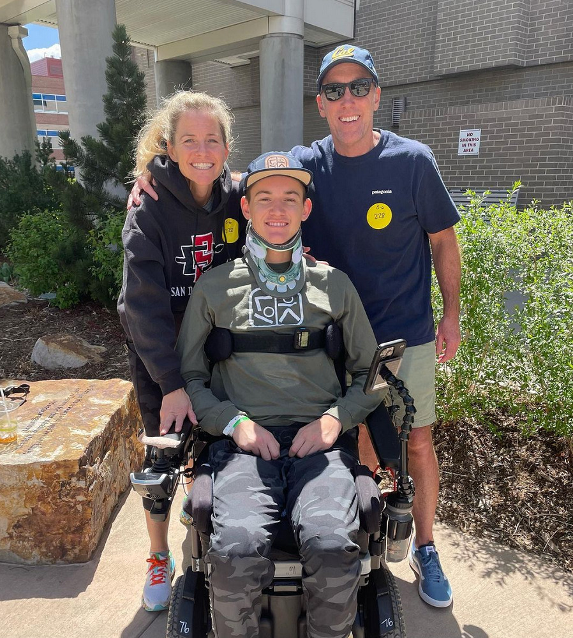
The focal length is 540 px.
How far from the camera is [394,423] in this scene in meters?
2.01

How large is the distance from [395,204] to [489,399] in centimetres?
152

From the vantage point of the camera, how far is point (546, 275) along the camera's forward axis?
306cm

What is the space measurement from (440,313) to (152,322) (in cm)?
185

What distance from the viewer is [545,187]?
8.63 m

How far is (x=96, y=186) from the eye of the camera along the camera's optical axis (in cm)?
511

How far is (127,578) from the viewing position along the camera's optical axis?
7.92 ft

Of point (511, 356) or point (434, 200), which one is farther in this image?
point (511, 356)

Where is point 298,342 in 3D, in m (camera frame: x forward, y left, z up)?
(2.03, -0.04, -0.09)

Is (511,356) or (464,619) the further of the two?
(511,356)

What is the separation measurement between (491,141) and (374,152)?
7.78 meters

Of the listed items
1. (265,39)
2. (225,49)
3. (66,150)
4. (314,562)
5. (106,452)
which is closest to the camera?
(314,562)

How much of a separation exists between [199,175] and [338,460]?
119 centimetres

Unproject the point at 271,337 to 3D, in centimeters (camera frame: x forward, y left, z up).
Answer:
(204, 6, -7)

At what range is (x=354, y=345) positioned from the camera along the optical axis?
212cm

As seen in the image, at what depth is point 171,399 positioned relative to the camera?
79.2 inches

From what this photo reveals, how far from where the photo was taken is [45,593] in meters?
2.32

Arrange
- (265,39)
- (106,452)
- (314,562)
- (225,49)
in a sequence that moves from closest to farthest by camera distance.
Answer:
(314,562)
(106,452)
(265,39)
(225,49)

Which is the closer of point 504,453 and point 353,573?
point 353,573

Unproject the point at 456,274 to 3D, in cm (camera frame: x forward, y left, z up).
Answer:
(240, -76, 20)

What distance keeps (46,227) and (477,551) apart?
5.14 metres

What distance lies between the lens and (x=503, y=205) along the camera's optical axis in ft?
10.6

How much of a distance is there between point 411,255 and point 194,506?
4.43ft
